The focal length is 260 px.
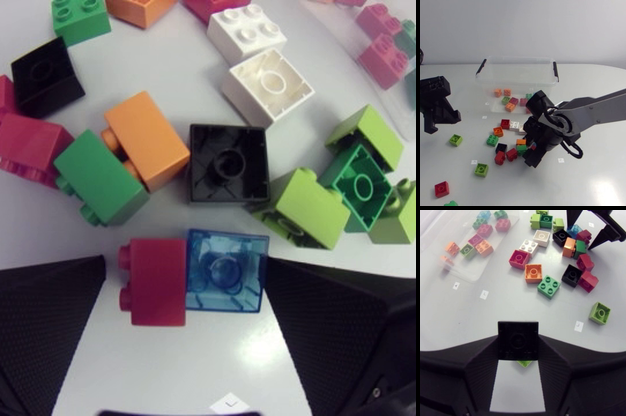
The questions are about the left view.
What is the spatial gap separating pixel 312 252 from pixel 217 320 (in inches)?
2.31

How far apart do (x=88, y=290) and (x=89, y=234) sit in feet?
0.111

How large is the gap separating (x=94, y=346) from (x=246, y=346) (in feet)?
0.247

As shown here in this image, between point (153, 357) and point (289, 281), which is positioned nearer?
point (289, 281)

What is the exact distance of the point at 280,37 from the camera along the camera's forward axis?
117 mm

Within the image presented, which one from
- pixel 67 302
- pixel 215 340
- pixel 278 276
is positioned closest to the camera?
pixel 67 302

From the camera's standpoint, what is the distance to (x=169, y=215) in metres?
0.119

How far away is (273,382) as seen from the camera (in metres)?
0.119

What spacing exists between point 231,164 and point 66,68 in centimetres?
9.0

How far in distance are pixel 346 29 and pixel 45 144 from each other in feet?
0.662

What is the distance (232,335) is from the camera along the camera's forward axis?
4.66 inches

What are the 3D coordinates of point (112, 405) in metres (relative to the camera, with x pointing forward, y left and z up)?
(0.105, 0.048, -0.107)

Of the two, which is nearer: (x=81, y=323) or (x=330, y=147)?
(x=81, y=323)

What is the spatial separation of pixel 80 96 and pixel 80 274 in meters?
0.087

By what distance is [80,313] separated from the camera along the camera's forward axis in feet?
0.261

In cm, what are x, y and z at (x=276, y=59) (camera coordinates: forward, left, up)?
(11.3, -3.6, 7.3)

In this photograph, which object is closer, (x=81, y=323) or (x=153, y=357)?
(x=81, y=323)

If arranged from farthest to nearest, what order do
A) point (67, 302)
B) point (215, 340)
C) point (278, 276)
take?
1. point (215, 340)
2. point (278, 276)
3. point (67, 302)

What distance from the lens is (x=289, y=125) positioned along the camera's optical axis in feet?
0.436

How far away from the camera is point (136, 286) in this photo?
0.085 metres

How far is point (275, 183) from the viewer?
11.3 cm

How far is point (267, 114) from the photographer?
0.353 feet

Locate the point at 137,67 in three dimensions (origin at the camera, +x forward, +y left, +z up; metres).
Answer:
(0.124, 0.037, 0.076)
